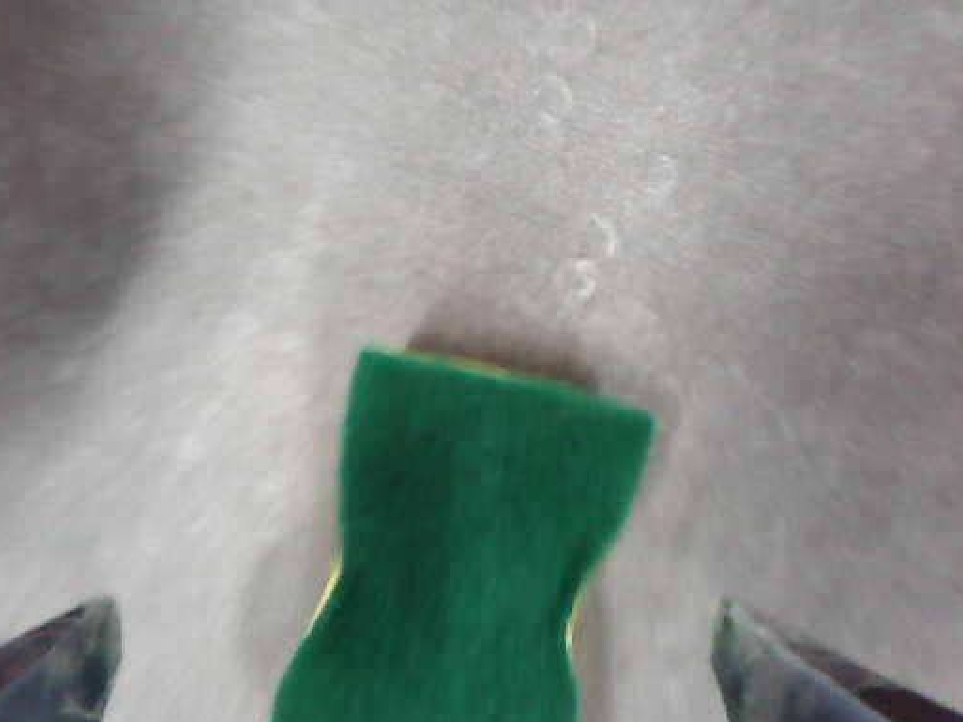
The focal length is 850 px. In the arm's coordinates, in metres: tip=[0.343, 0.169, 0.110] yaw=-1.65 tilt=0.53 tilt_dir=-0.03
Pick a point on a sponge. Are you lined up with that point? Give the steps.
Sponge: at (462, 608)
Where the gripper would land: (429, 637)
Offset right in the picture ≈ 0.007 m
Offset up in the picture ≈ 0.006 m
Picture right, in the arm's axes = (cos(yaw), sin(yaw)) = (cos(-1.65), sin(-1.65)) = (-0.079, -0.997)
Picture up, in the arm's axes = (-sin(yaw), cos(yaw)) = (0.997, -0.079)
Move = offset right × picture right + offset up × picture up = 0.007 × (-0.079, -0.997) + 0.006 × (0.997, -0.079) = (0.005, -0.007) m
Goal = tip + move = (0.343, 0.169) + (0.005, -0.007) = (0.348, 0.162) m
Length of the move = √(0.005² + (-0.007)²) = 0.009 m
Lined up (within 0.02 m)? 0.009 < 0.02, so yes
